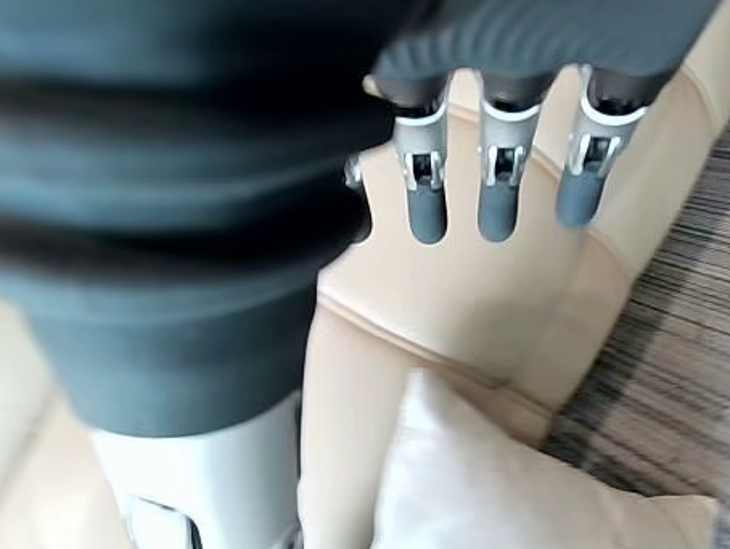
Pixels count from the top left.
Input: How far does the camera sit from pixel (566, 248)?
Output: 47.8cm.
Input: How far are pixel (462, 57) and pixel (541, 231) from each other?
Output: 39.6cm.
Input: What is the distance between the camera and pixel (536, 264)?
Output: 45.5cm.
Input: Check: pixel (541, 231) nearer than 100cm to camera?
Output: Yes.
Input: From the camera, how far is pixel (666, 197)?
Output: 60.1cm.
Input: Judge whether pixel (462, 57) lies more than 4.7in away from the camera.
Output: No.
